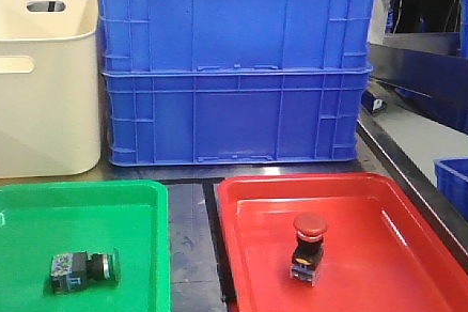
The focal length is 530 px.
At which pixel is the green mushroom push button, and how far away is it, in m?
(68, 270), 0.606 m
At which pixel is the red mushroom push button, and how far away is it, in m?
(310, 228), 0.596 m
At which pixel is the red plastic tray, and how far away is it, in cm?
(384, 289), 61.8 cm
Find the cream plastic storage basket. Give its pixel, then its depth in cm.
(15, 77), 74.9 cm
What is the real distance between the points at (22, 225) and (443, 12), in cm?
282.1
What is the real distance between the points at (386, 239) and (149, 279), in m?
0.320
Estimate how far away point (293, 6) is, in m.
0.770
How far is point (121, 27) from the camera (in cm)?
77.0
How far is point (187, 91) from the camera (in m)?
0.822
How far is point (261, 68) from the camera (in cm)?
80.7
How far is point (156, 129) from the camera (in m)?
0.847
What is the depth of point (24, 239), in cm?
70.1
